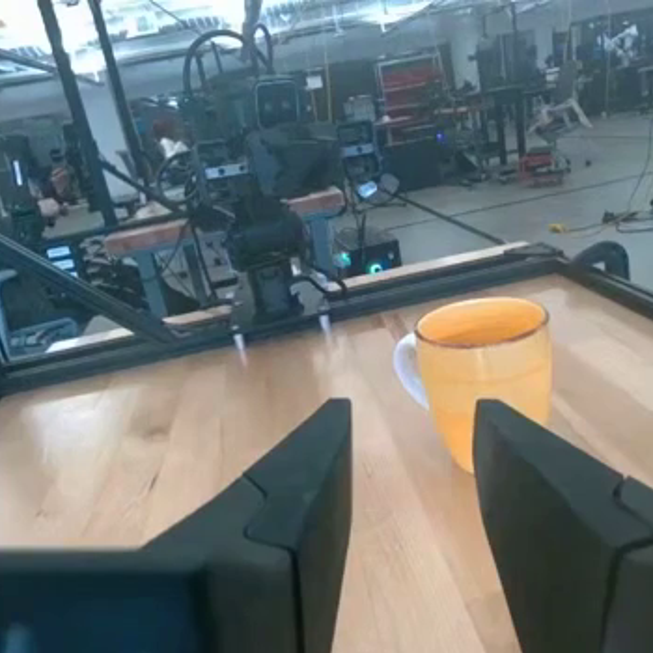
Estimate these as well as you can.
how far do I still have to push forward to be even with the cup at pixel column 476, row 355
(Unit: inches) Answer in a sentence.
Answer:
For the fingertips to be even with the cup at pixel column 476, row 355, the arm must advance 9.5 inches.
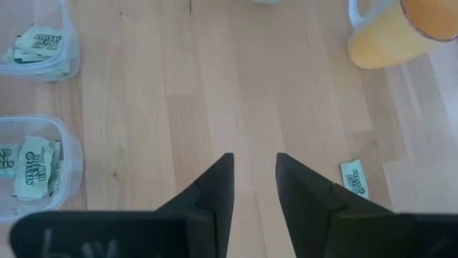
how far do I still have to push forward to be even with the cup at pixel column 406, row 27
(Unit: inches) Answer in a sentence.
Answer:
For the fingertips to be even with the cup at pixel column 406, row 27, the arm must advance 7.2 inches.
